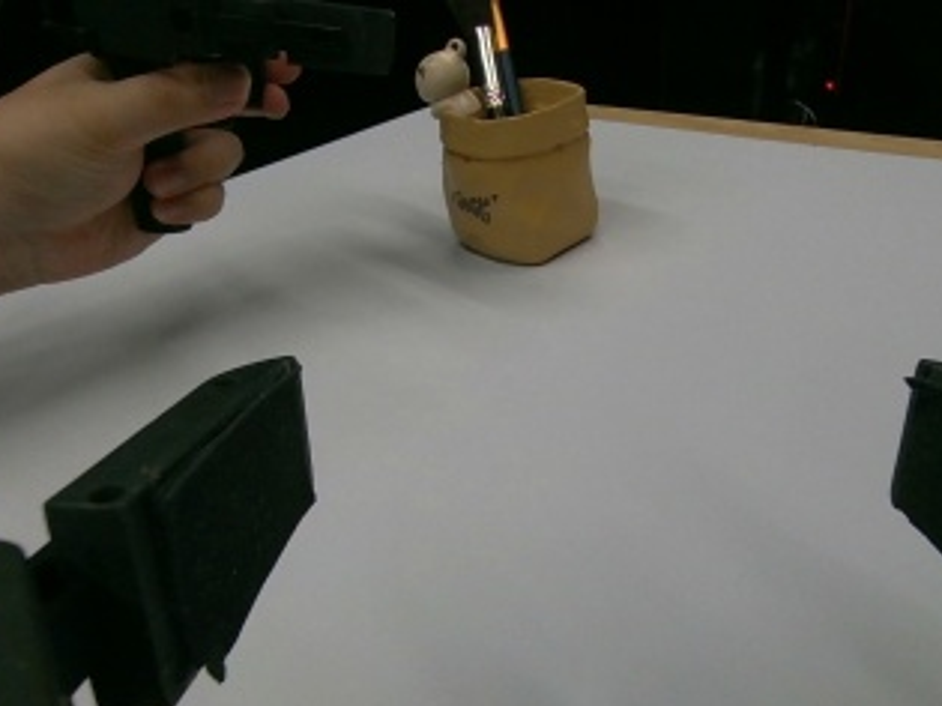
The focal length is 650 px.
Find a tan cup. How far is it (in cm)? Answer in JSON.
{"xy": [518, 192], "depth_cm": 31.7}
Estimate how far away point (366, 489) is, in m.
0.218
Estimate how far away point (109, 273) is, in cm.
40.1
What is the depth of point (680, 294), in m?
0.296
